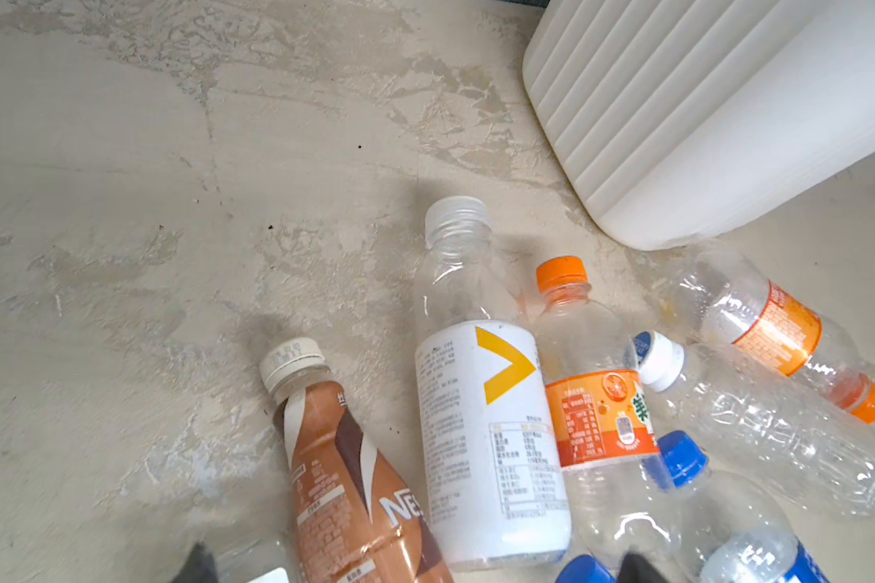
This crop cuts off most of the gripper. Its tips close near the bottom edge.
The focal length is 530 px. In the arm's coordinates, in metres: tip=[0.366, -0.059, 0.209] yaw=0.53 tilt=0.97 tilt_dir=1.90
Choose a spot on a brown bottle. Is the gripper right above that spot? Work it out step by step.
Brown bottle: at (376, 538)
Where the gripper would land: (311, 575)
Gap right in the image: about 0.025 m
Gap up in the image: about 0.012 m
Image right, in the arm's axes = (cos(yaw), sin(yaw)) = (cos(0.53), sin(0.53)) = (0.863, 0.506)
Image up, in the arm's axes = (-sin(yaw), cos(yaw)) = (-0.506, 0.863)
Move = gap right * image right + gap up * image up = 0.025 * (0.863, 0.506) + 0.012 * (-0.506, 0.863) = (0.016, 0.023) m
Goal = tip + move = (0.366, -0.059) + (0.016, 0.023) = (0.382, -0.036) m
Length of the move = sqrt(0.016^2 + 0.023^2) = 0.028 m
Lined up (within 0.02 m)? 0.028 >= 0.02, so no
